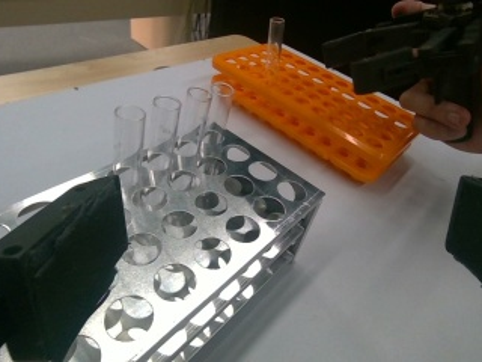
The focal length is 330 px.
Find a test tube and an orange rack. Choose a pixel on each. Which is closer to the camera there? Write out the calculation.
Test tube: at (158, 139), depth ≈ 18.6 cm
Orange rack: at (351, 127), depth ≈ 33.5 cm
Depths: 18.6 < 33.5
Closer: test tube
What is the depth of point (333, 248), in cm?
27.5
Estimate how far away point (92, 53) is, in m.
1.91
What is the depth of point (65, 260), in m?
0.06
